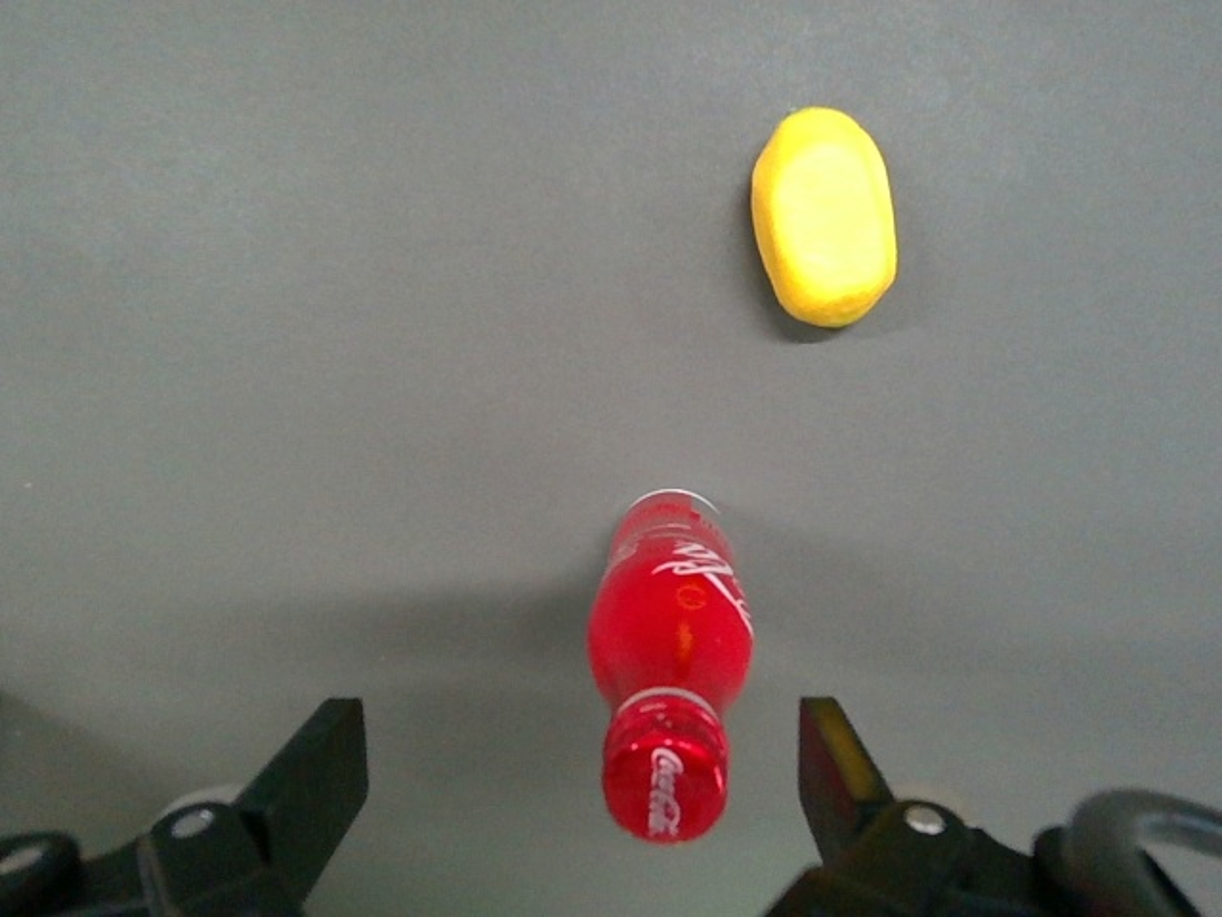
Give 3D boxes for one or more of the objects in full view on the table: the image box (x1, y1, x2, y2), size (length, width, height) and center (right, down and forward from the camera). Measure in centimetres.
red coca-cola bottle: [588, 491, 752, 842]; [4.3, 3.3, 19.5]; [1.9, 4.3, 24.0] cm

